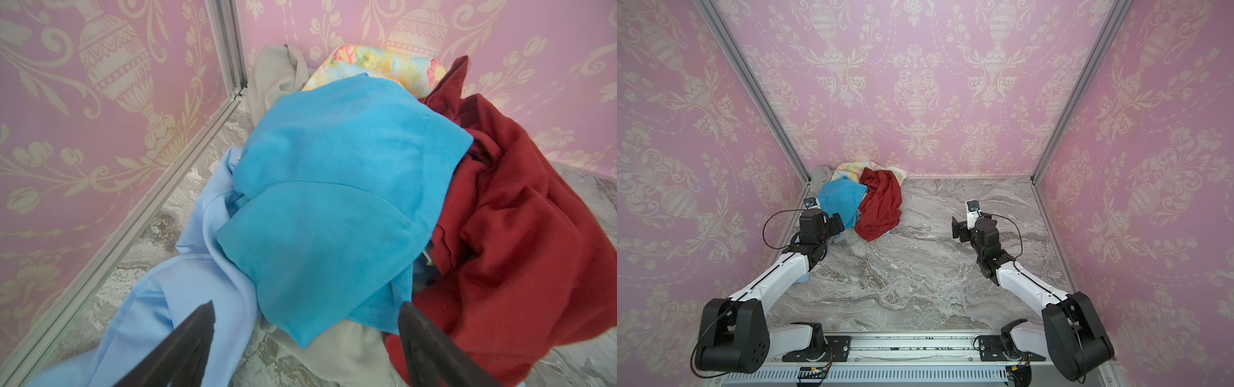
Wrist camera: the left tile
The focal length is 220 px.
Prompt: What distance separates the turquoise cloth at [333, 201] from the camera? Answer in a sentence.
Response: I'd say 6.8 inches.

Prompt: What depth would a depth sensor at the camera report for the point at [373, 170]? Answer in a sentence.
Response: I'd estimate 7.0 inches.

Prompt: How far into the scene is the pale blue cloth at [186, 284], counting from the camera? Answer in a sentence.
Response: That's 7.3 inches.

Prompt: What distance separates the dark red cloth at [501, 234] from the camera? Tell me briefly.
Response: Depth: 6.5 inches.

